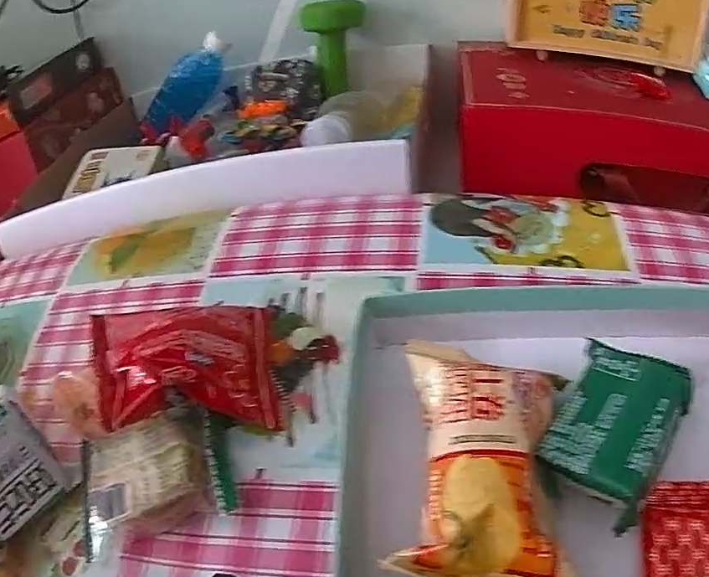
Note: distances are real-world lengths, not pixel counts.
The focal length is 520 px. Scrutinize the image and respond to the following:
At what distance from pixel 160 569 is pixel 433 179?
0.37m

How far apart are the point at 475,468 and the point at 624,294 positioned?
0.13 meters

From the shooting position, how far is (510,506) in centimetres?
13.8

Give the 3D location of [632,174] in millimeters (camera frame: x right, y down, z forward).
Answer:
(214, -104, 368)

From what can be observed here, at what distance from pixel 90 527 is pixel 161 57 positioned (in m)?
0.62

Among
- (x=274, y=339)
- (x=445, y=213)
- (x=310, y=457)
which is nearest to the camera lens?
(x=310, y=457)

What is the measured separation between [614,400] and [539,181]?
0.824ft

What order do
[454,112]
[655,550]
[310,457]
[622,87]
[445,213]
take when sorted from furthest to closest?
[454,112], [622,87], [445,213], [310,457], [655,550]

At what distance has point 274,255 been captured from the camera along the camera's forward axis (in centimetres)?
30.9

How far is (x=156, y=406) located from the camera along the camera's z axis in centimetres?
20.3

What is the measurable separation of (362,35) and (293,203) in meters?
0.34

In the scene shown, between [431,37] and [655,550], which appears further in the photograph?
[431,37]

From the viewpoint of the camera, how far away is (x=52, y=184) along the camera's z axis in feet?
1.68

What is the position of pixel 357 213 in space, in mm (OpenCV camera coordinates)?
(0, -47, 326)

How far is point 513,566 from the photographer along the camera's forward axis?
0.13 metres

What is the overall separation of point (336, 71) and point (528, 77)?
0.23 metres

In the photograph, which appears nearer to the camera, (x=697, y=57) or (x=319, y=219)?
(x=319, y=219)

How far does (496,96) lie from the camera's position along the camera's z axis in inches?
15.40

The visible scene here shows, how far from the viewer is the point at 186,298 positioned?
11.69 inches

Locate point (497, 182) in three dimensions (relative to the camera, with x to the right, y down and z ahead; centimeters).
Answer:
(10.7, -8.6, 38.8)

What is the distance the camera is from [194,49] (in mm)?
616

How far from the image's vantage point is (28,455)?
0.665ft

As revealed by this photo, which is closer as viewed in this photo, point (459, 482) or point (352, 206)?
point (459, 482)
